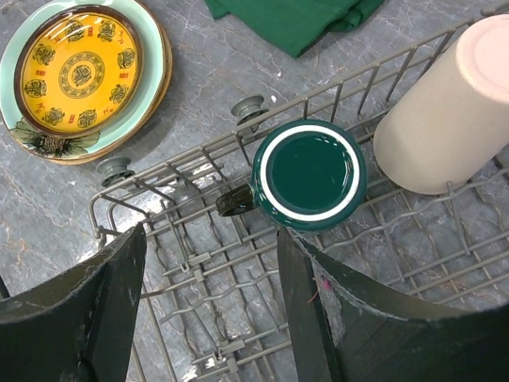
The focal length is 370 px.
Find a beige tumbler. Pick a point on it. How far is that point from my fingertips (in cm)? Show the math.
Where the fingertips would meet: at (211, 237), depth: about 14.9 cm
Beige tumbler: at (456, 117), depth: about 22.5 cm
Forward = object depth - fingertip depth = 22.5 - 14.9 = 7.6 cm
Right of the fingertips: about 15.1 cm
Down from the fingertips: about -6.3 cm
Distance = sqrt(forward^2 + right^2 + down^2) = sqrt(7.6^2 + 15.1^2 + (-6.3)^2) = 18.0 cm
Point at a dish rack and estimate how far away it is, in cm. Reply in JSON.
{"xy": [212, 340], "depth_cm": 33.9}
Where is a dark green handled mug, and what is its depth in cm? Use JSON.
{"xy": [308, 176], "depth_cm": 26.3}
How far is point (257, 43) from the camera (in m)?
0.392
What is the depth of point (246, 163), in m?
0.370
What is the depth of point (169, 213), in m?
0.373
